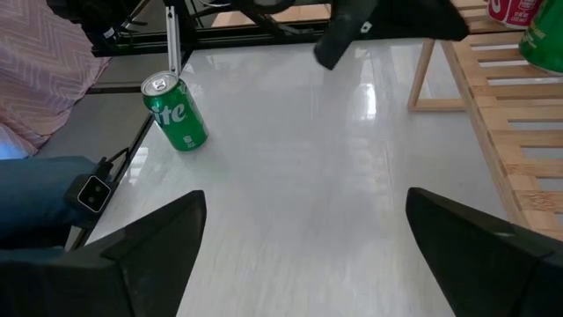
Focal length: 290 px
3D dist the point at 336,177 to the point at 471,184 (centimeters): 18.0
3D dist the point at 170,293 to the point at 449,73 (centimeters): 60.3
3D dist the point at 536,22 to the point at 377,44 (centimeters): 40.0
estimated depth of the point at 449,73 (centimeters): 52.8
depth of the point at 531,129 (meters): 0.219
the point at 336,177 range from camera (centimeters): 42.3
